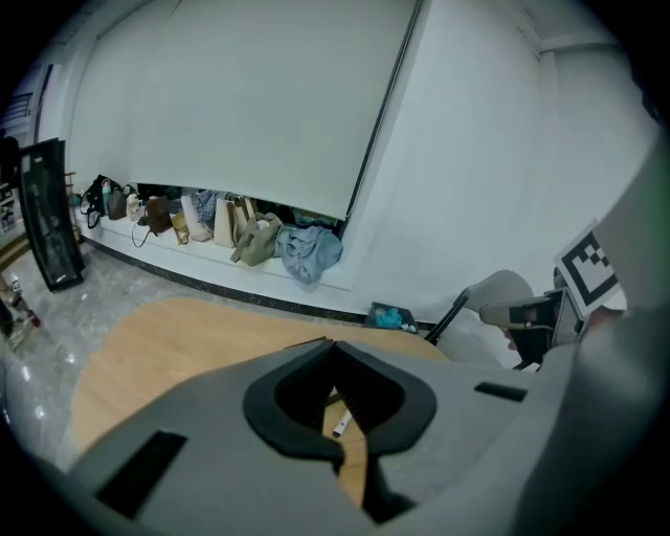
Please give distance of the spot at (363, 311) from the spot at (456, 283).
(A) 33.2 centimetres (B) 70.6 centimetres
B
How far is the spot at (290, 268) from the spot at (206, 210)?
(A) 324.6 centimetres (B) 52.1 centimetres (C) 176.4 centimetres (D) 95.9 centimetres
B
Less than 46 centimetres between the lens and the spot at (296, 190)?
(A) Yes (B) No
B
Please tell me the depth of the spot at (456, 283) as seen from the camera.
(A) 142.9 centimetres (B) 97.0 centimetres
B
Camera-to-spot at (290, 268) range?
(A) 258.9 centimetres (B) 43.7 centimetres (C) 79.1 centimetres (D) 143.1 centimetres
C
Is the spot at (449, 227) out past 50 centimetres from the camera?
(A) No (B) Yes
B
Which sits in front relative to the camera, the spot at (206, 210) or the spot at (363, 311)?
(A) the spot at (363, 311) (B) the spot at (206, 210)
B
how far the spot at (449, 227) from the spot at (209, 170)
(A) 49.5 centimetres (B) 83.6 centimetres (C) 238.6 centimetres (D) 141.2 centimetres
D
